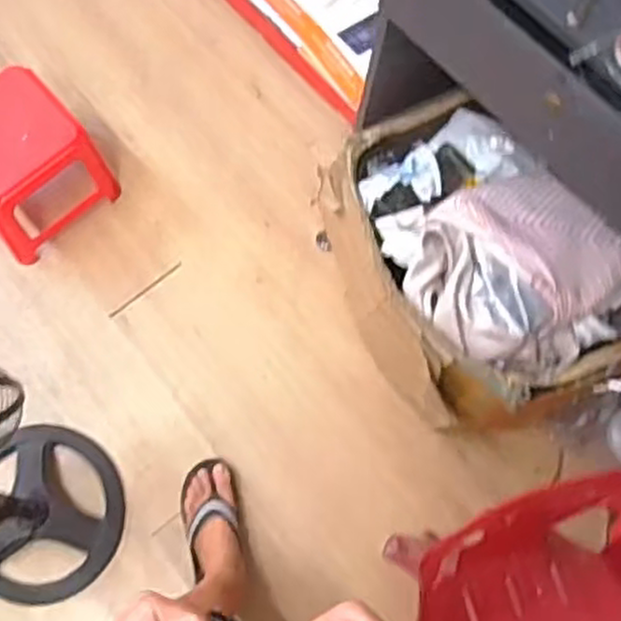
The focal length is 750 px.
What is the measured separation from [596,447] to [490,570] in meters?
0.392

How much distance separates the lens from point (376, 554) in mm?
1409

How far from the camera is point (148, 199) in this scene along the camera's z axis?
156.9 centimetres

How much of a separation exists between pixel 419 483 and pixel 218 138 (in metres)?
0.819

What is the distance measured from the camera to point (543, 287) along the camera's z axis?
1.195 meters

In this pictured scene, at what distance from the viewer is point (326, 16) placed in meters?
1.599

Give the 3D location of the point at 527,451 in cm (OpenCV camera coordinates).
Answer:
(37.5, 24.9, 143.1)

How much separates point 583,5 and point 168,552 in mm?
1073

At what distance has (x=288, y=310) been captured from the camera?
1.525m

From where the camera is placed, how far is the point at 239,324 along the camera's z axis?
1509 mm

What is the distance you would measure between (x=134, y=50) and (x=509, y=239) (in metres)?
0.974

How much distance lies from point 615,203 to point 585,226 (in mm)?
315

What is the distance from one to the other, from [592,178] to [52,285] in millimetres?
1016

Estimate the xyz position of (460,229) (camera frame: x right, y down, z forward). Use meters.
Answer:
(0.230, -0.132, 1.252)

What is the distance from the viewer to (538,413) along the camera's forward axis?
1427 mm

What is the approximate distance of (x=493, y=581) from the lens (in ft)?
3.729

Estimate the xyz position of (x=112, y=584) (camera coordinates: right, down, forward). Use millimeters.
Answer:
(-368, 502, 1349)

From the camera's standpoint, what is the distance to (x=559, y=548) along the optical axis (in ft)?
3.738
